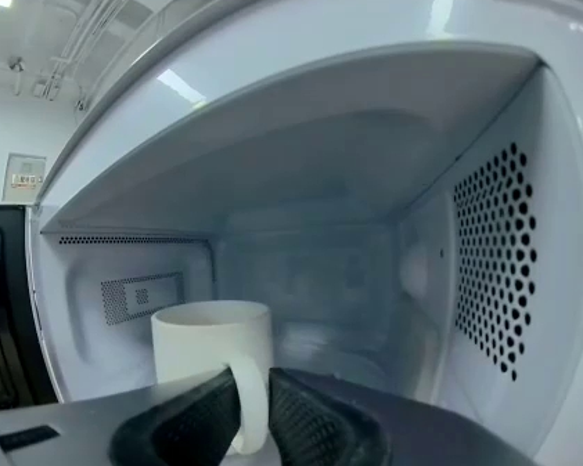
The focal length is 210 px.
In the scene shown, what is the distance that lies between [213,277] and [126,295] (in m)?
0.160

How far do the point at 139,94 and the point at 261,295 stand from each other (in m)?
0.319

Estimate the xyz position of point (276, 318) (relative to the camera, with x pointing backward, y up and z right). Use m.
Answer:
(-0.320, -0.138, -0.022)

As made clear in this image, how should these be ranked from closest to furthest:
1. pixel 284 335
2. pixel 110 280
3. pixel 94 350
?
1. pixel 94 350
2. pixel 110 280
3. pixel 284 335

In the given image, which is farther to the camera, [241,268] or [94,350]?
[241,268]

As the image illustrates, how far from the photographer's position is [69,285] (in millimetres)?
127

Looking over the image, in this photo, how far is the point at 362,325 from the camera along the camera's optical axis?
274 mm

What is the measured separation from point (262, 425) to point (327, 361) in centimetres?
16.8

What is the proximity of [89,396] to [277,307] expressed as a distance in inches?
10.94

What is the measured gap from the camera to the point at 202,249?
1.107 feet

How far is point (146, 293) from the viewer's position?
23.4cm

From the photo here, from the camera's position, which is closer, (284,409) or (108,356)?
(284,409)

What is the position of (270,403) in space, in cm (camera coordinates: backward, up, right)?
(-8.4, -8.4, -0.8)

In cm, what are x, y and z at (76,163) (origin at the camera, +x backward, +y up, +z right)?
(-6.6, 3.6, -9.6)

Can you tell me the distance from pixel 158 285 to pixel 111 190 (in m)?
0.231

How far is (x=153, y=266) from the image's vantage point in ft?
0.814

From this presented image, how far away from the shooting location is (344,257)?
0.293 m

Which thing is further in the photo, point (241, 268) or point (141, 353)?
point (241, 268)

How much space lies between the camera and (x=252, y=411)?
0.081m

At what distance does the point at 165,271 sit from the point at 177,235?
2.26 inches

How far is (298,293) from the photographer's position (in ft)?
1.029

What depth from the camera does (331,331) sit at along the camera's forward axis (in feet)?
0.931

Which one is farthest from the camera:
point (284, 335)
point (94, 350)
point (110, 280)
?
point (284, 335)
